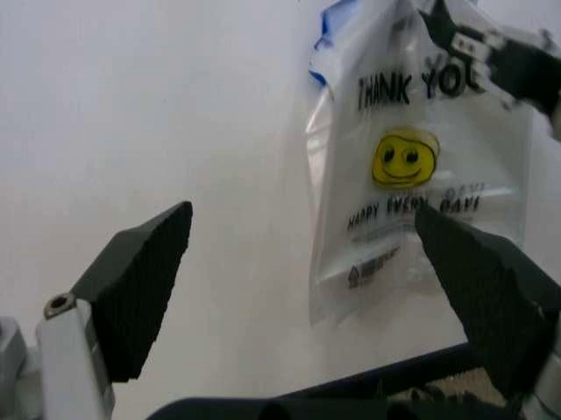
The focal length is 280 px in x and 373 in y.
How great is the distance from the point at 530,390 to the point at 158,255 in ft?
0.377

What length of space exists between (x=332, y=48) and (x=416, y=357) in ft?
1.538

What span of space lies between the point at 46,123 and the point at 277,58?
1.068ft

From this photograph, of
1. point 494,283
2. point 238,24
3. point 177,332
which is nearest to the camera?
point 494,283

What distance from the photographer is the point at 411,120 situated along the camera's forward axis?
423mm

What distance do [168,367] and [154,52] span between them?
0.383m

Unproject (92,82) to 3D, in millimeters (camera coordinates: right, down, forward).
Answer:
(-252, -131, 384)

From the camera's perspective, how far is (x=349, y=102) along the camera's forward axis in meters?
0.373

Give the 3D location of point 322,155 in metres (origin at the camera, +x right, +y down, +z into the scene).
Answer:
(0.054, -0.053, 0.360)

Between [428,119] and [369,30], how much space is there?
0.131 meters

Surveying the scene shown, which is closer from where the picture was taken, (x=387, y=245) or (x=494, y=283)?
(x=494, y=283)

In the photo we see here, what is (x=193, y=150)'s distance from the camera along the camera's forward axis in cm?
42.2

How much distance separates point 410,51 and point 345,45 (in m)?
0.110

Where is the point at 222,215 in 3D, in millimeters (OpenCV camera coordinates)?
(-89, 5, 449)

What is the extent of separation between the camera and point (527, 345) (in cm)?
7.5

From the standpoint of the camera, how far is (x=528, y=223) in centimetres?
52.8

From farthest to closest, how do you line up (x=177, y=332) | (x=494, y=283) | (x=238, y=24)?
(x=177, y=332)
(x=238, y=24)
(x=494, y=283)

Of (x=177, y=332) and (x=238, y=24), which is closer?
(x=238, y=24)

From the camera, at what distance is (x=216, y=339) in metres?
0.495

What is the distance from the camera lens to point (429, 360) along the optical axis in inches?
22.24

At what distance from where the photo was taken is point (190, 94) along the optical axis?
40.4 cm

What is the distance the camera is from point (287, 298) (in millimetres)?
497
